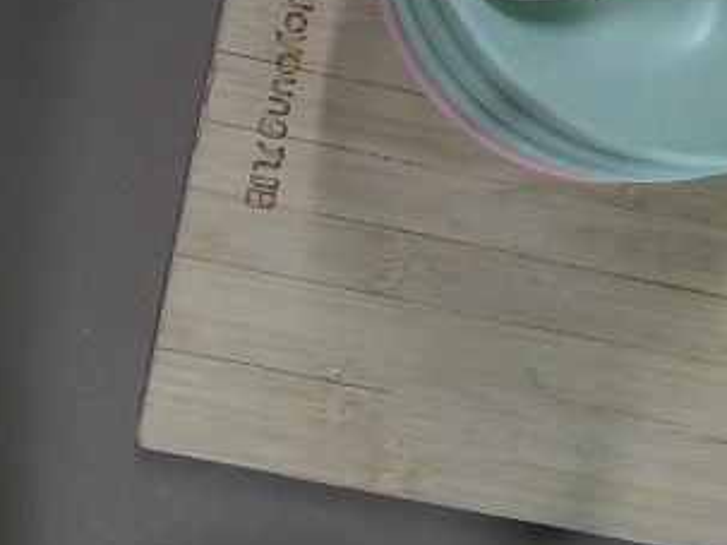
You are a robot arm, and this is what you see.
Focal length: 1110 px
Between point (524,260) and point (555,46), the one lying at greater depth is point (524,260).
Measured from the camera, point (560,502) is 384 millimeters away.
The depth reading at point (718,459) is 392 millimeters.
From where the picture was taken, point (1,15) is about 352 millimeters away.
